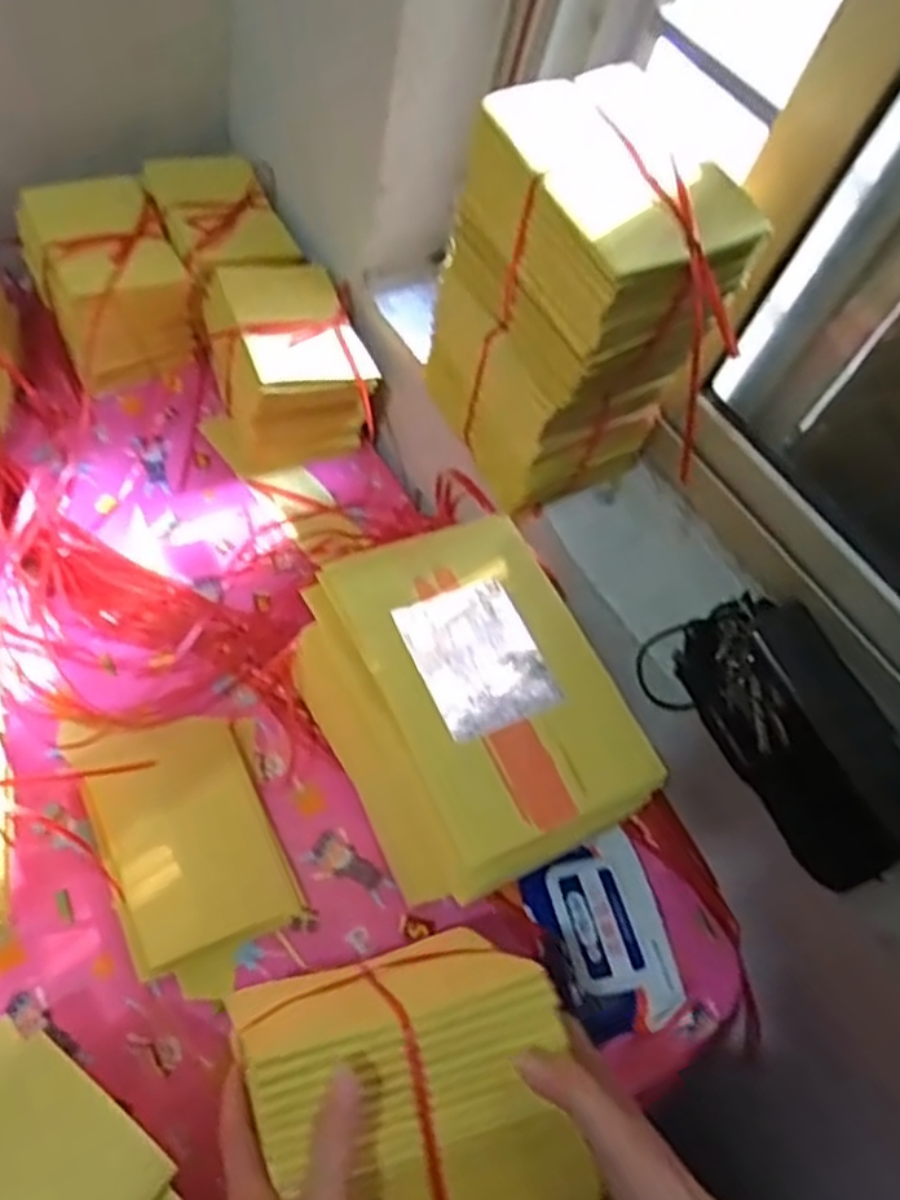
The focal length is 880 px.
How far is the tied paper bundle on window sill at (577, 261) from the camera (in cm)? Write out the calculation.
Edges: (597, 69), (597, 482)
Real span ~ 31.1 cm
Span in the image = 482 - 69 = 413 px
Depth = focal length * real span / span in the image = 880 * 31.1 / 413 = 66.3 cm
